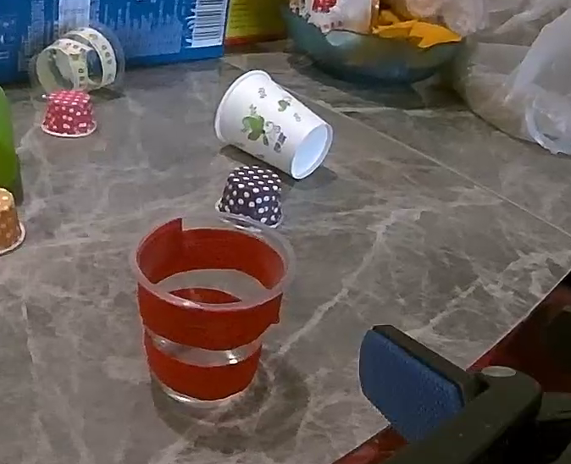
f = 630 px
Give the depth of the spot at 268,428 relative to the camera. Answer in centimeters.
About 29.5cm from the camera.
Give a pixel on the marble table, and its distance along the optical axis in centimeters.
451,212, 51.7cm
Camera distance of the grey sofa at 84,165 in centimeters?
There isn't a grey sofa in this view.
